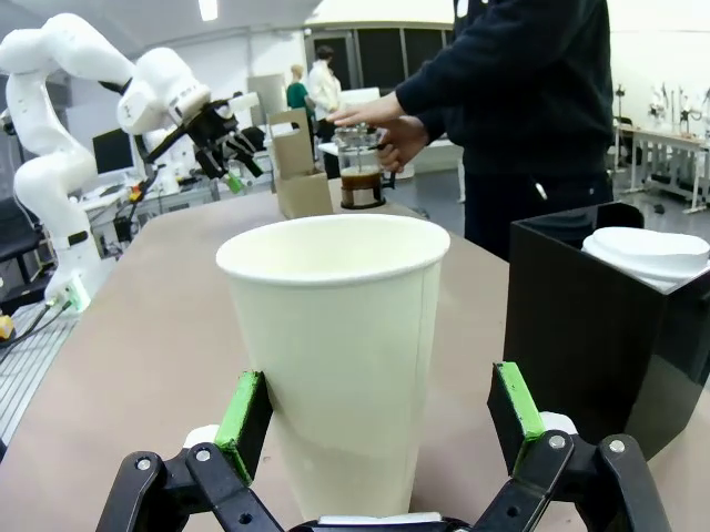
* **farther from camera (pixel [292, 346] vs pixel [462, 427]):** Pixel [462, 427]
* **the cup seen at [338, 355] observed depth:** 5 inches
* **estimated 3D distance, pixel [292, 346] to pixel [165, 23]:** 232 inches
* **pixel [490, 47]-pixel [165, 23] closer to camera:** Pixel [490, 47]
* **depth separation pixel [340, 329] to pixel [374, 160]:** 27 inches
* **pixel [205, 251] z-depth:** 28 inches
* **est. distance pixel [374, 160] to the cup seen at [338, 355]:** 29 inches
